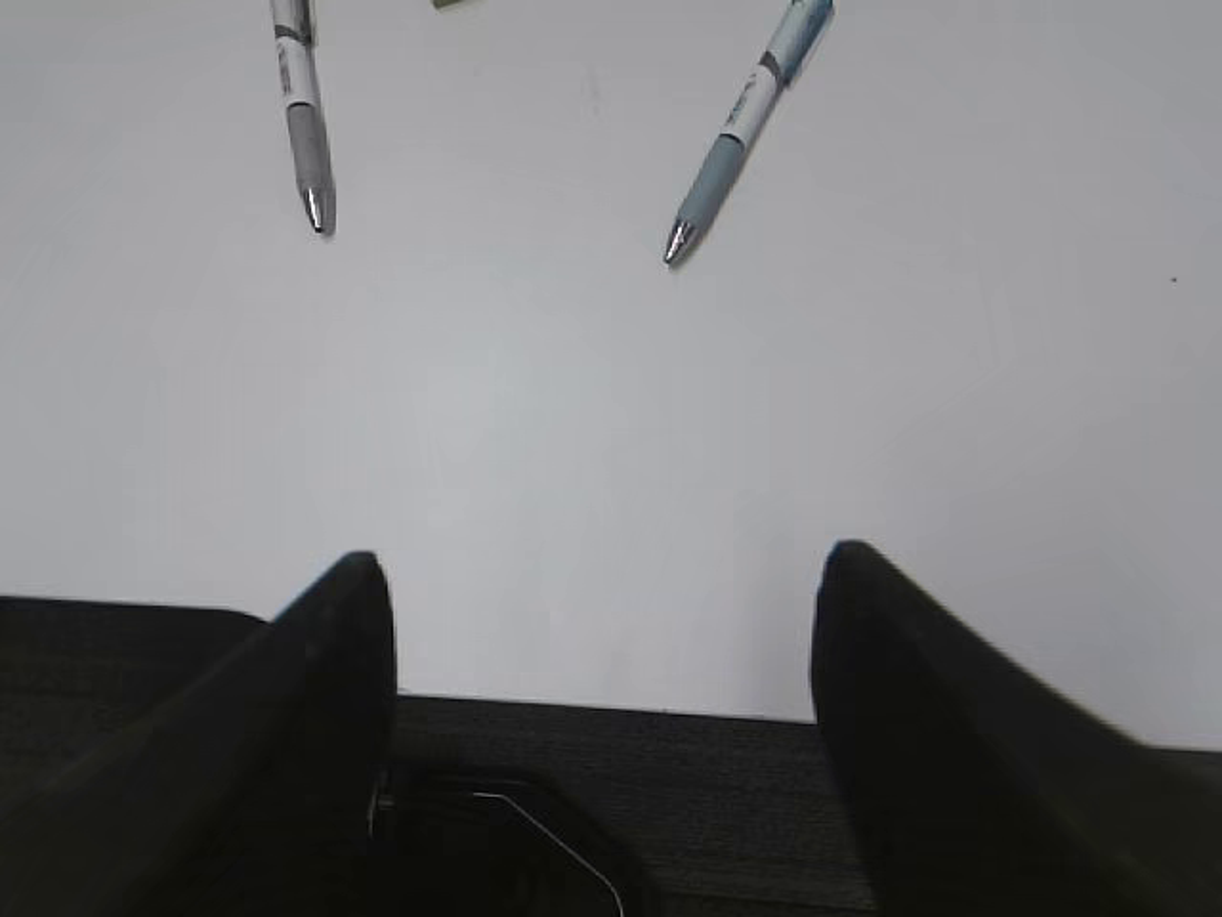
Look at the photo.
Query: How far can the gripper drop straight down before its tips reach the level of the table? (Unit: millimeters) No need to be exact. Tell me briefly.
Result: The drop is 195 mm.
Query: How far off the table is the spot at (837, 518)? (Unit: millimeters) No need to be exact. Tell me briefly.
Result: Its height is 0 mm.
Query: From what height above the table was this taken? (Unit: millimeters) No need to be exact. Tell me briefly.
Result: It's 317 mm up.
